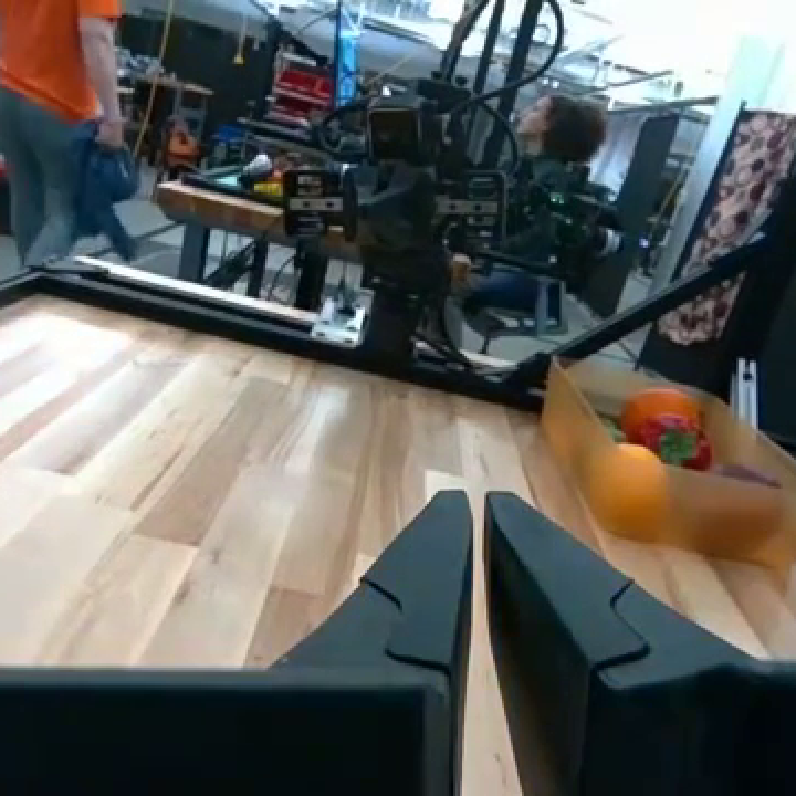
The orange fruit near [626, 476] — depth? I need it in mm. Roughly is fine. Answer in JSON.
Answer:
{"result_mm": 549}
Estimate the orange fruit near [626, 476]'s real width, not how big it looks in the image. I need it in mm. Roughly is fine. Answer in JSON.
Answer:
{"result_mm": 67}
